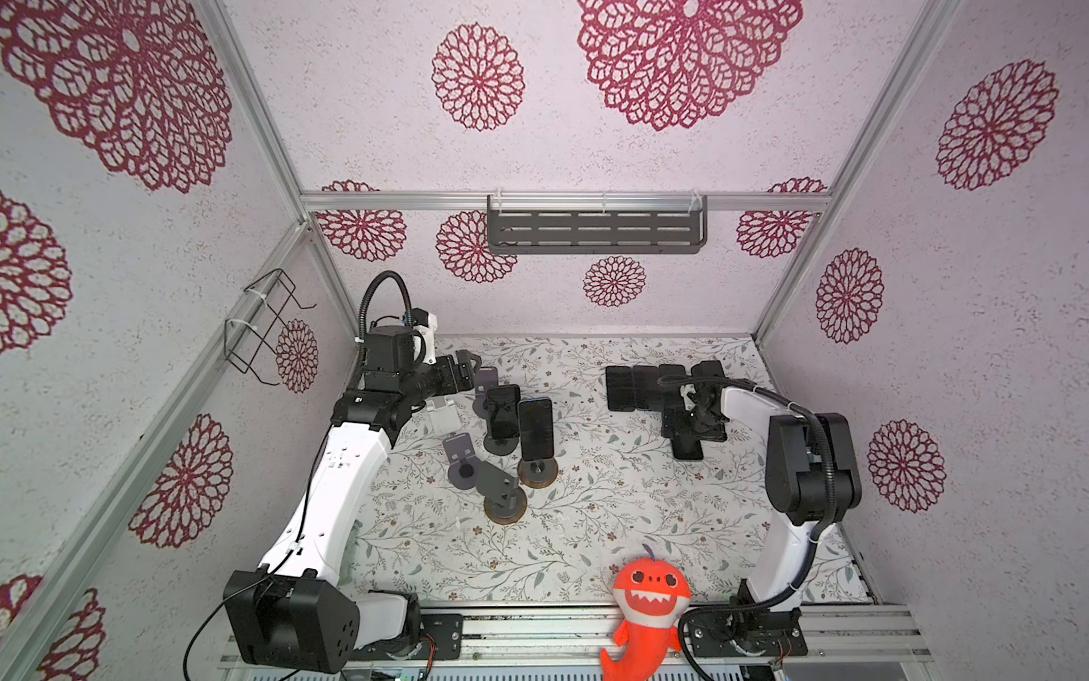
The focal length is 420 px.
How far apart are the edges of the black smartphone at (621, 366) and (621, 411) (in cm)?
14.2
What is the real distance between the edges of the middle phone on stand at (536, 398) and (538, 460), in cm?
14.3
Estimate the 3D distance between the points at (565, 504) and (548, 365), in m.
0.405
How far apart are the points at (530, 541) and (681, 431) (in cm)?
39.6
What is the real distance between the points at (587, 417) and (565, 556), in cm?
34.6
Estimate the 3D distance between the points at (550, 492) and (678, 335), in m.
0.635
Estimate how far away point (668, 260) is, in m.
1.101
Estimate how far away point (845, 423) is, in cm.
54.9
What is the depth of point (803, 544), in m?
0.573
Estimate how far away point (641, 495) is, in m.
0.934
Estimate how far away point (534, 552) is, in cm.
85.3
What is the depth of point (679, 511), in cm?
90.9
